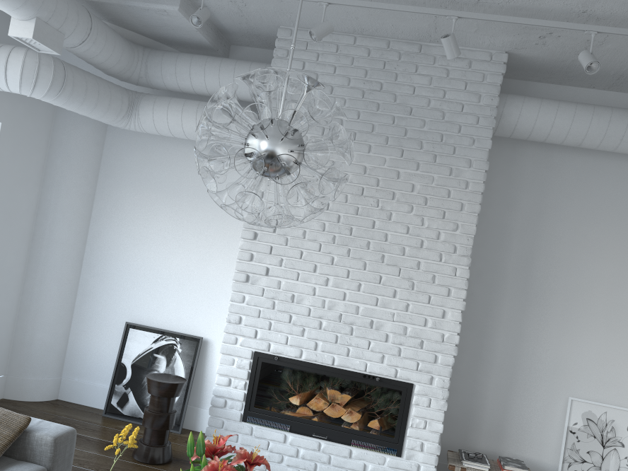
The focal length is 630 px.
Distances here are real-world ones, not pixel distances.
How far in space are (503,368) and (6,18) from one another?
14.7ft

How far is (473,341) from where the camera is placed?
15.8ft

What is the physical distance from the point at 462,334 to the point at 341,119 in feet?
6.22

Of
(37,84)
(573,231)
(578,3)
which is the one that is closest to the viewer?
(578,3)

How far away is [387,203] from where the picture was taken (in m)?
4.42

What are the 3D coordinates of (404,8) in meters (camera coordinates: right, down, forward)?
(0.54, -1.36, 3.76)

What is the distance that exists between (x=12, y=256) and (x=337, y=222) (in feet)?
8.65

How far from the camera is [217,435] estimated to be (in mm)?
4541

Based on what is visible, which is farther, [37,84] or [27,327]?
[27,327]

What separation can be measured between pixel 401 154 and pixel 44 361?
11.2 ft

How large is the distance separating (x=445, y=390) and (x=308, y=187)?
2726 millimetres

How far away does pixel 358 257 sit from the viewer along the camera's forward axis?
443cm

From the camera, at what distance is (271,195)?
4.57 meters

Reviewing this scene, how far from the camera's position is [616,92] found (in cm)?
474

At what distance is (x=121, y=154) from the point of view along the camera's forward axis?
5.45 m

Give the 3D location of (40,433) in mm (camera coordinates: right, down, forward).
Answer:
(-1317, 957, 3050)

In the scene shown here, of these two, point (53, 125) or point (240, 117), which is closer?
point (240, 117)

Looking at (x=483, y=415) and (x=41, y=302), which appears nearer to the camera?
(x=483, y=415)

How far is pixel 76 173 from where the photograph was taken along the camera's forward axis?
5312mm

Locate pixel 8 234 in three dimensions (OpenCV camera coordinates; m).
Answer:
(-2.38, -0.01, 4.94)

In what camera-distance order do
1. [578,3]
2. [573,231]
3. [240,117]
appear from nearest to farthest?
[240,117] → [578,3] → [573,231]

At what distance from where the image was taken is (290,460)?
4.43m

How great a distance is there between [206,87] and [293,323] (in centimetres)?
195
